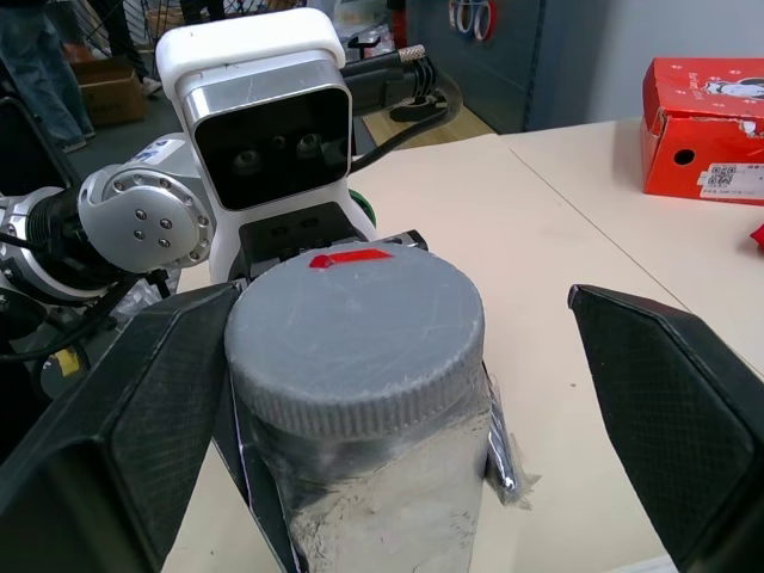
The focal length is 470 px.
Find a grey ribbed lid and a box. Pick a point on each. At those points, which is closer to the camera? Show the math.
Grey ribbed lid: pixel (346, 351), depth ≈ 7.1 cm
Box: pixel (704, 104), depth ≈ 45.0 cm
Compare the depths: 7.1 < 45.0
Closer to the camera: grey ribbed lid
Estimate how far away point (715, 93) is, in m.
0.468
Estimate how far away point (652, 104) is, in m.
0.492
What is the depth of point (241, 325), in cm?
8.0
